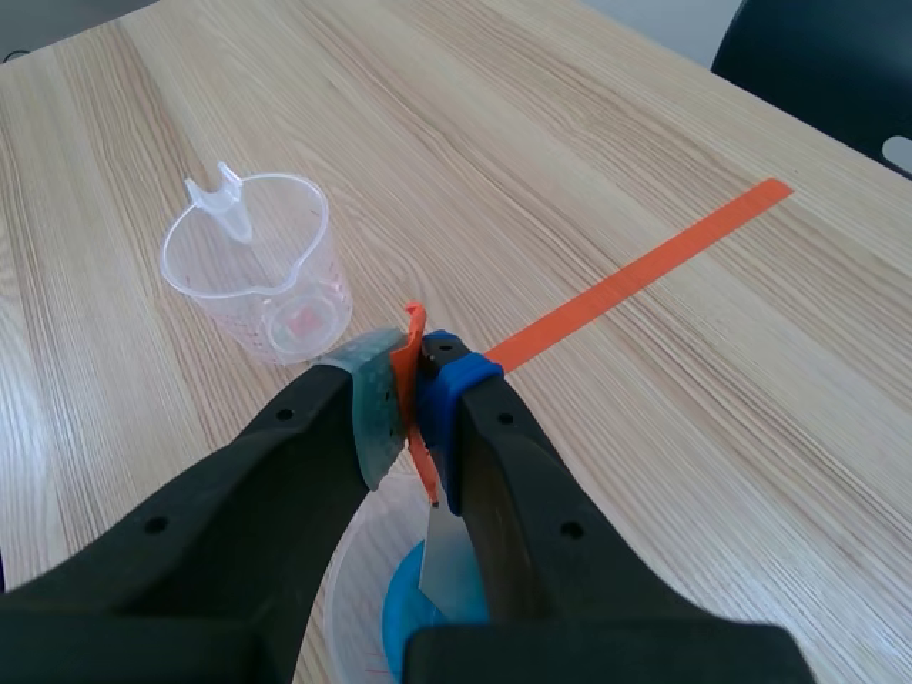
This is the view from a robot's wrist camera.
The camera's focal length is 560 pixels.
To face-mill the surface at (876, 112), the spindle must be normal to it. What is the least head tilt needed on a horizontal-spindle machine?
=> about 17 deg
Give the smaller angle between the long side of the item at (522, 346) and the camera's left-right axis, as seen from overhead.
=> about 32 deg
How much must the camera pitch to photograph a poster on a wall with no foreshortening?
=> about 57 deg
